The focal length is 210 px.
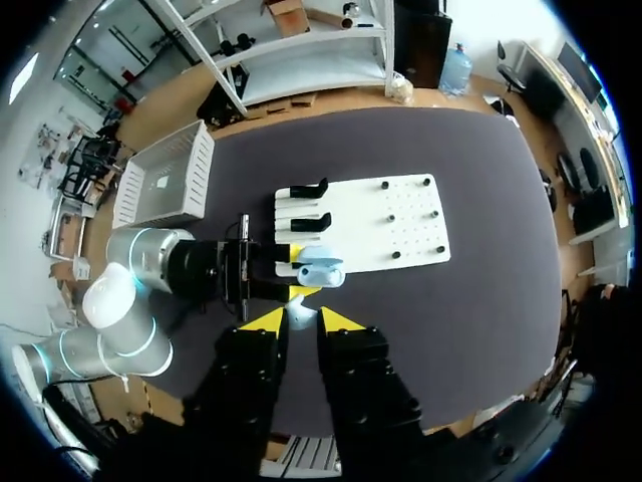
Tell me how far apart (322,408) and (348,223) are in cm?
33.6

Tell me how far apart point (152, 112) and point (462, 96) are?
3703 millimetres

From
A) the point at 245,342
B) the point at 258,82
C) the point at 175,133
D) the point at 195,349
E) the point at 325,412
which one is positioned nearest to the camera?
the point at 245,342

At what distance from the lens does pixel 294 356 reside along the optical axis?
0.32 metres

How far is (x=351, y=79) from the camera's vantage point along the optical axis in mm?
1174

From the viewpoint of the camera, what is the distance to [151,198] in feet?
1.62

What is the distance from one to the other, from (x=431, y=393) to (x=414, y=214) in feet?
1.07

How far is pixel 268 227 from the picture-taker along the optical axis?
38.4cm

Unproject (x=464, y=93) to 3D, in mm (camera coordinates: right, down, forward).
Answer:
(1305, -1171, 1104)

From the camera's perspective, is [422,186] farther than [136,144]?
No

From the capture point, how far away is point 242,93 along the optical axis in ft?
4.48

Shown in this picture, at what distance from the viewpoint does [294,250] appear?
233 millimetres

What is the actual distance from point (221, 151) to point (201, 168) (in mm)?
76

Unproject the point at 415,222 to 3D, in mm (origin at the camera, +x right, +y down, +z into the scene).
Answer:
(179, -19, 322)

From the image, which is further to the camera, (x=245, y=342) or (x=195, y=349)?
(x=195, y=349)

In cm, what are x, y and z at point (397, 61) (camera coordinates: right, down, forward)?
(69.0, -133.3, 112.3)

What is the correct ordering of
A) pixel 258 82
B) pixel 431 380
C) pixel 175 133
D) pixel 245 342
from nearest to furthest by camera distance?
pixel 245 342
pixel 431 380
pixel 175 133
pixel 258 82

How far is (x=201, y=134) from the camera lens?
0.41 m

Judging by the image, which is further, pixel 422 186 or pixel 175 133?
pixel 175 133

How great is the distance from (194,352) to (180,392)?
0.15m

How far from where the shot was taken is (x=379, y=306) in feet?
1.02

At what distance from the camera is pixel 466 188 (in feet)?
1.04

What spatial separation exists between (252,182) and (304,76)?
1370mm
